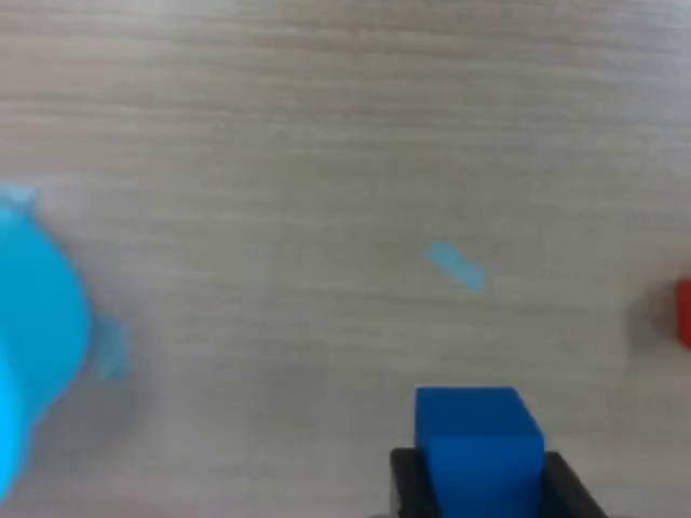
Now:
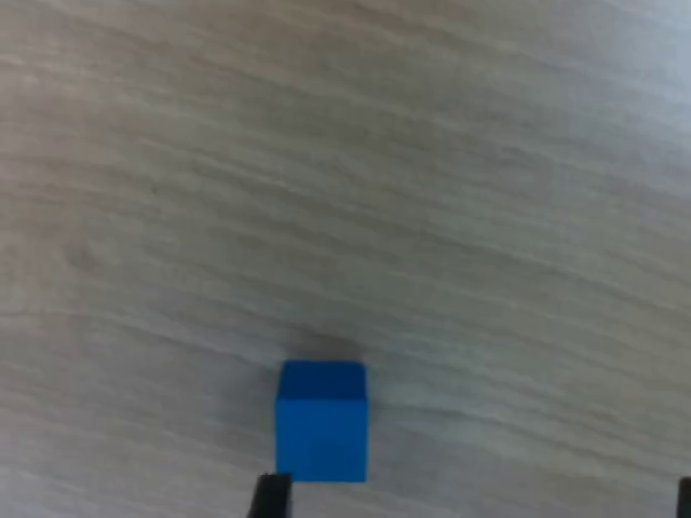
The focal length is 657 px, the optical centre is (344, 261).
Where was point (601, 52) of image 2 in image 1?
out of view
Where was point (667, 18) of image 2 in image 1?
out of view
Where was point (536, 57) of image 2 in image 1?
out of view
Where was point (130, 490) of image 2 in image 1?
out of view
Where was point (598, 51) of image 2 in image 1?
out of view
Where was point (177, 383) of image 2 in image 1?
out of view
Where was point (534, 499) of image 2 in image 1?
out of view
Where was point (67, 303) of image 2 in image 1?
out of view
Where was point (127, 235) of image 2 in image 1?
out of view
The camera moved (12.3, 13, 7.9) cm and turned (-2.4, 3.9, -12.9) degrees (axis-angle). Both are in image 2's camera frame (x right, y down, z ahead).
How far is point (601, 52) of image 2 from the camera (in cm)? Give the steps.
In image 1: out of view, so can't triangulate
Depth ≈ 17.8 cm
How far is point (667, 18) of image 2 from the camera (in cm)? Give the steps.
In image 1: out of view, so can't triangulate
Depth ≈ 17.6 cm
